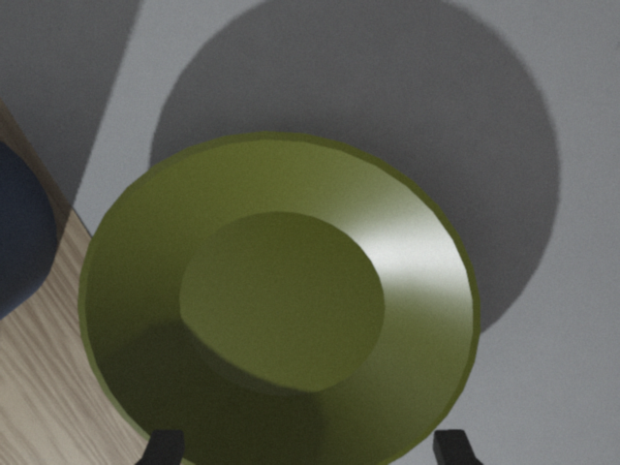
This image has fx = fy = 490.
Q1. Tell me how far it is between point (389, 446) and the plate at (279, 304).
A1. Around 8cm.

Q2. Depth of the plate at (279, 304) from the viewer?
A2. Around 21cm.

Q3. Would you say point (145, 365) sits under 16cm away from the camera? Yes or no?
A3. No.

Q4. Please tell me the depth of point (280, 170) as seen from the camera.
A4. Around 18cm.

